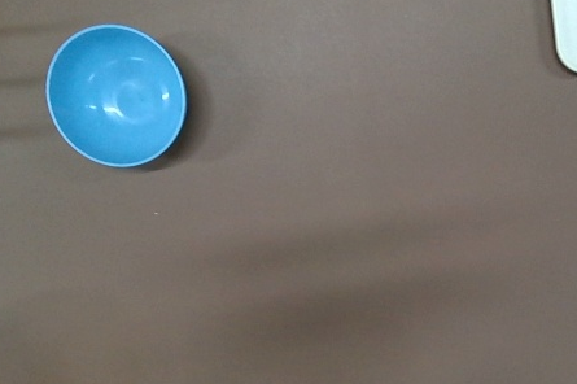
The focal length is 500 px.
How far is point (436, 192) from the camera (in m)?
0.562
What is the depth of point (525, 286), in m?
0.585
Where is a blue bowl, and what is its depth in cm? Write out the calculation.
Position in the image: (114, 83)
Edges: (68, 142), (163, 48)
Size in pixels = sqrt((163 - 68)**2 + (142 - 48)**2) = 134 px
Real size ~ 13.5 cm
Distance = focal length * real size / size in pixels = 500 * 13.5 / 134 = 50.4 cm
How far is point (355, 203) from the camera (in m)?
0.563
